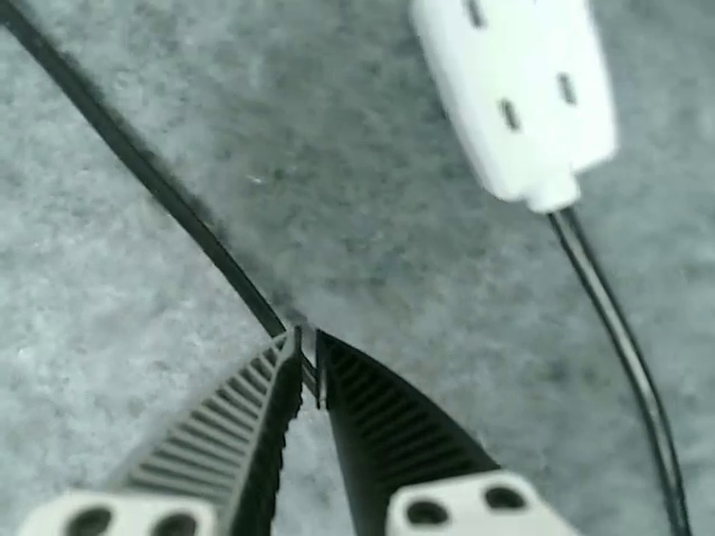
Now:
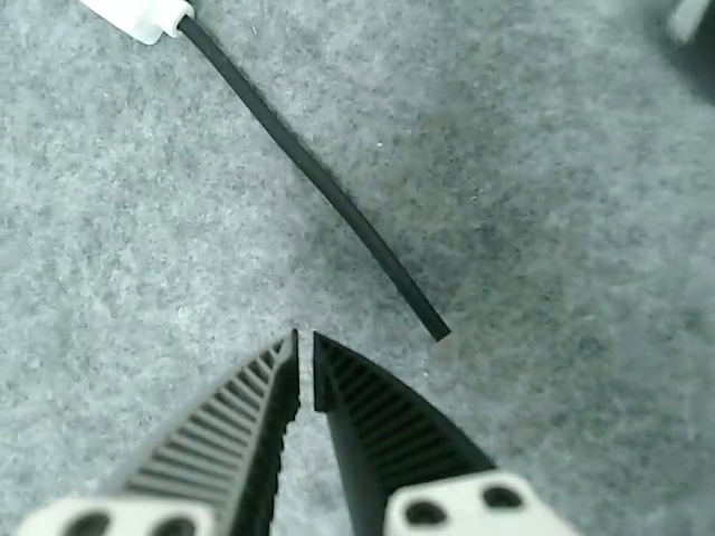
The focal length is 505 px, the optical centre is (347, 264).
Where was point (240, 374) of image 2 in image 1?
on the gripper
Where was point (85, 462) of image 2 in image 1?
out of view
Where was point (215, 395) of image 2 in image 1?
on the gripper
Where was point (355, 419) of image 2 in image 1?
on the gripper
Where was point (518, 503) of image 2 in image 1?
on the gripper
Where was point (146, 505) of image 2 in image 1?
on the gripper
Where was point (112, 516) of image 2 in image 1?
on the gripper
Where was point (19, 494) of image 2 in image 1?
out of view
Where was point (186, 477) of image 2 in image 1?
on the gripper
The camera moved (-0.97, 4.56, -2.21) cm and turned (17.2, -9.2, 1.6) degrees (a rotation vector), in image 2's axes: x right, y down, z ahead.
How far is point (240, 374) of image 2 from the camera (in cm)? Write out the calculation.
Same point in image 1: it moves with the camera, so can't triangulate
Depth by eye ≈ 10.6 cm
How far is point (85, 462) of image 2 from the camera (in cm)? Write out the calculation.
Same point in image 1: out of view, so can't triangulate
Depth by eye ≈ 16.1 cm
